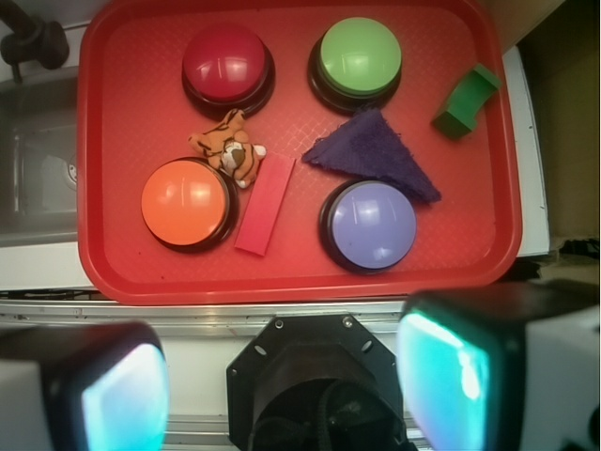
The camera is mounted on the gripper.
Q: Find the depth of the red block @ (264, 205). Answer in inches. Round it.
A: ~11in.
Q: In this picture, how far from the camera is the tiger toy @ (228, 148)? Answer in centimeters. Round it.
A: ~25cm.
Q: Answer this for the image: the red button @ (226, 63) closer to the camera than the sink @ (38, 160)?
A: Yes.
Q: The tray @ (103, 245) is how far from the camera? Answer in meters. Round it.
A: ~0.28m.
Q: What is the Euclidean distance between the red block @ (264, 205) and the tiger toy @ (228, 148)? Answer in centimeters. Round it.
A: ~6cm.
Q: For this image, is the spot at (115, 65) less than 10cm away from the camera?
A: No.
